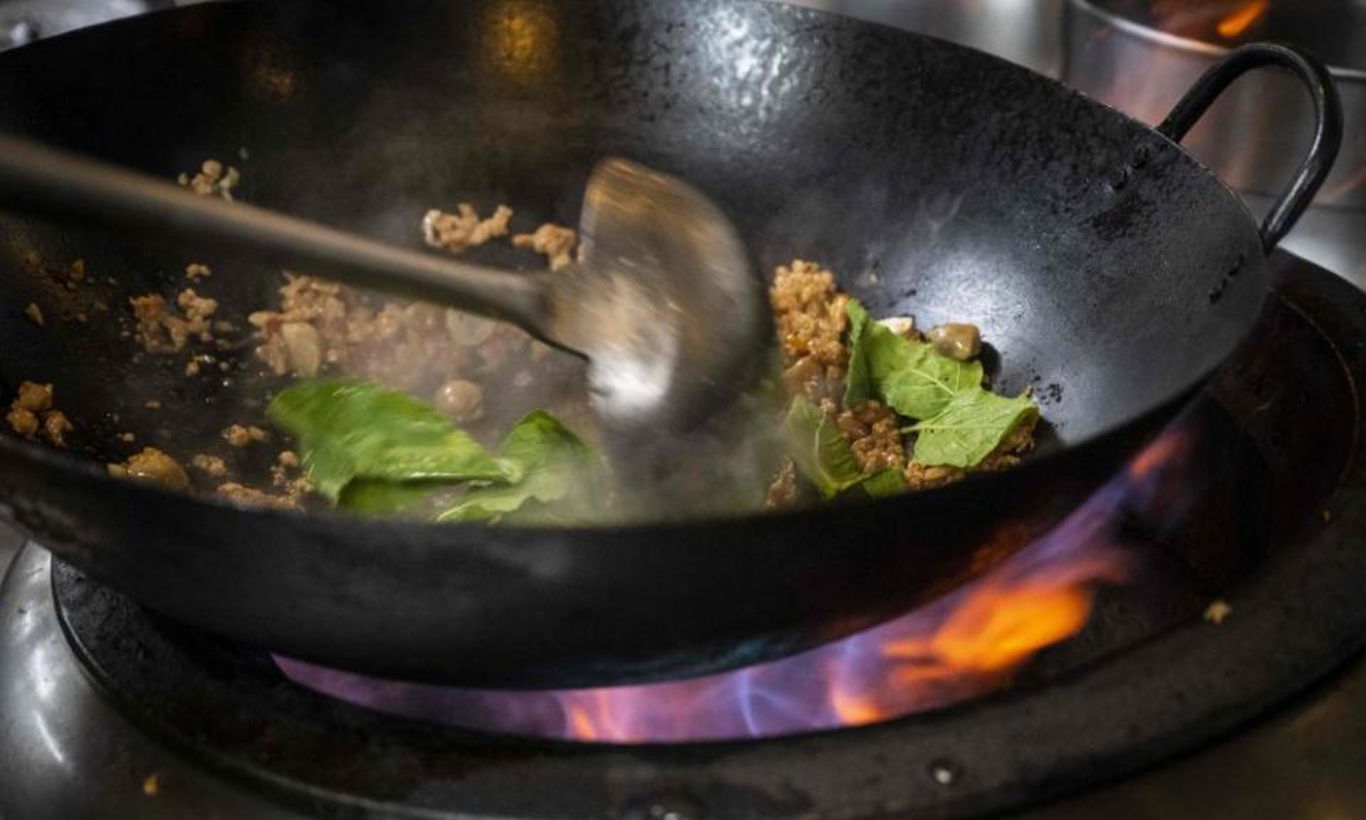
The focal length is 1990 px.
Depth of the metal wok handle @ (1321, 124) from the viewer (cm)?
Around 55.4 cm.
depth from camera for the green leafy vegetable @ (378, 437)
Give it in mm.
About 619 mm from the camera.
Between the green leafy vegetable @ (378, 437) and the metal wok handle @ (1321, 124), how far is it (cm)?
The distance is about 29.4 cm.
